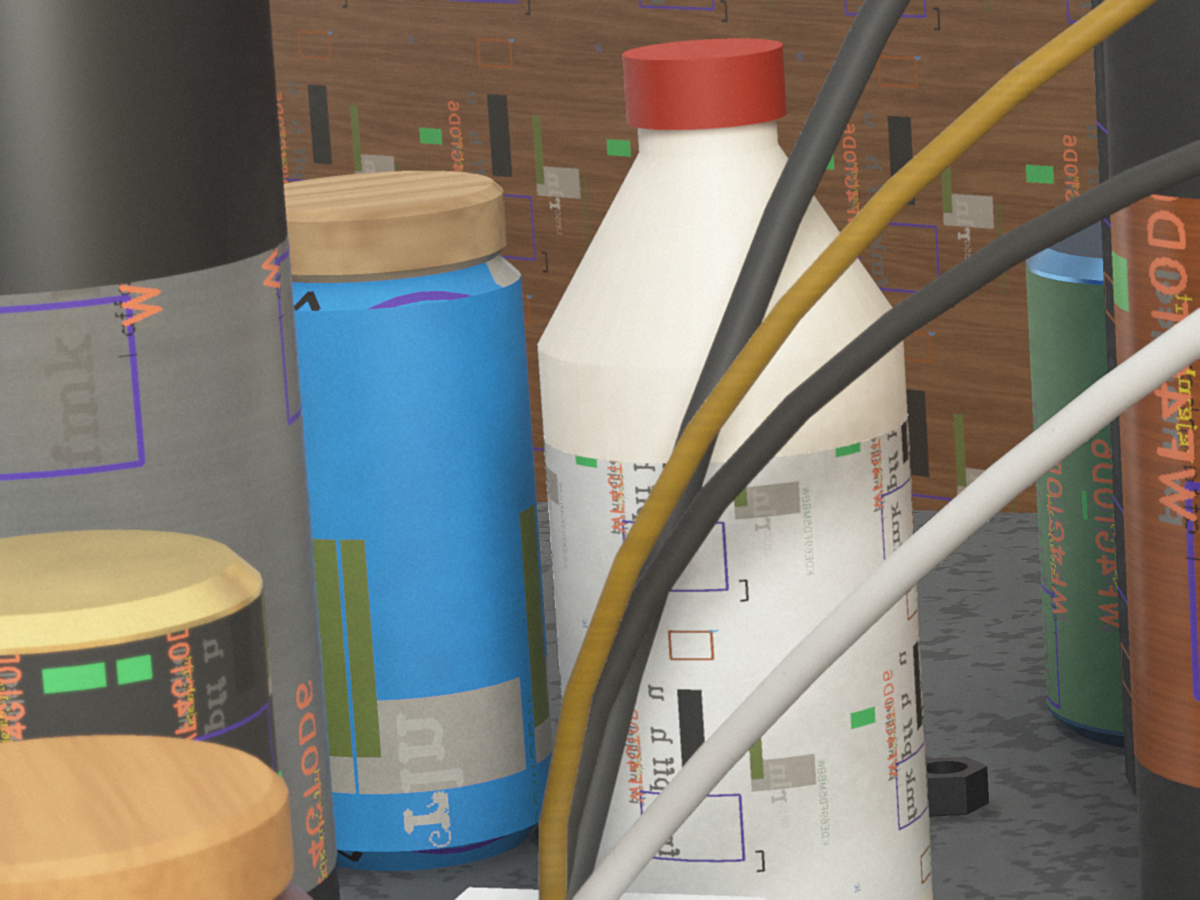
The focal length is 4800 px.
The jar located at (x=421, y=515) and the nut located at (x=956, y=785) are 130 millimeters apart.
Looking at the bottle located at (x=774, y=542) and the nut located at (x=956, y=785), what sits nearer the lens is the bottle.
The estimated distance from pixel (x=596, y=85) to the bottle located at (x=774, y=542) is 4335 millimeters.
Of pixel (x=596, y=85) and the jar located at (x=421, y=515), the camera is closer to the jar located at (x=421, y=515).
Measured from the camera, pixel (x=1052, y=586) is 1070 millimeters away.
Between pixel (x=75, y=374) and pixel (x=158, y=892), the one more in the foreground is pixel (x=158, y=892).
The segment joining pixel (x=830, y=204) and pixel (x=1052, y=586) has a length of 3944 millimeters.
